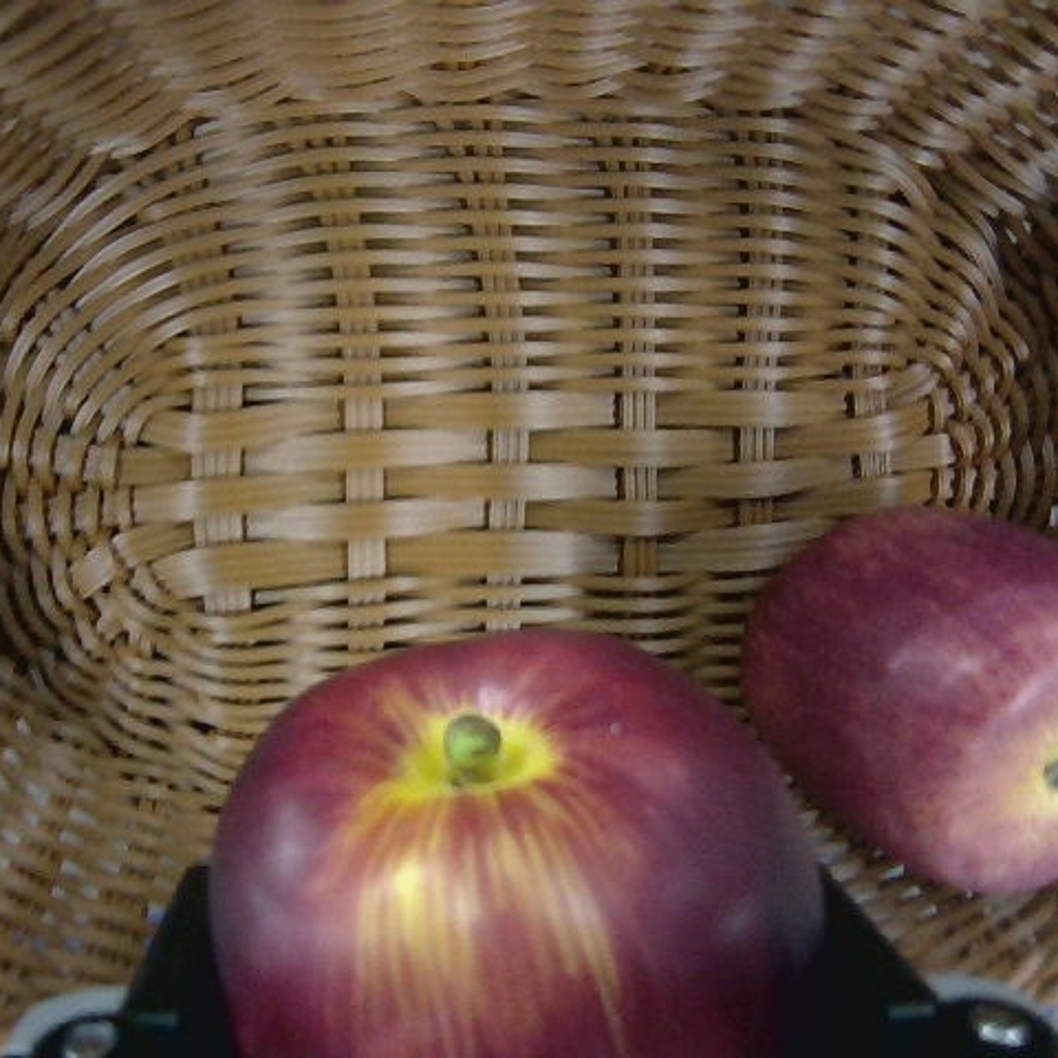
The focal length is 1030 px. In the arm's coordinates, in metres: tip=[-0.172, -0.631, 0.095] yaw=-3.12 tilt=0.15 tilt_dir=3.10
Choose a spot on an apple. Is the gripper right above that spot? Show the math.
Apple: at (503, 843)
Where the gripper would land: (417, 719)
Gap right in the image ≈ -0.007 m (measured in the arm's xy plane; from this camera angle, the point appears right of the landing spot)
Gap up in the image ≈ 0.026 m (measured in the arm's xy plane; from this camera angle, the point appears below the landing spot)
Image right, in the arm's axes = (cos(yaw), sin(yaw)) = (cos(-3.12), sin(-3.12)) = (-1.000, -0.022)
Image up, in the arm's axes = (-sin(yaw), cos(yaw)) = (0.022, -1.000)
Move = gap right · image right + gap up · image up = -0.007 · (-1.000, -0.022) + 0.026 · (0.022, -1.000) = (0.008, -0.026) m
Target = tip + move = (-0.172, -0.631) + (0.008, -0.026) = (-0.164, -0.657) m
Length of the move = √(0.008² + (-0.026)²) = 0.027 m
Lined up (within 0.02 m)? 0.027 ≥ 0.02, so no
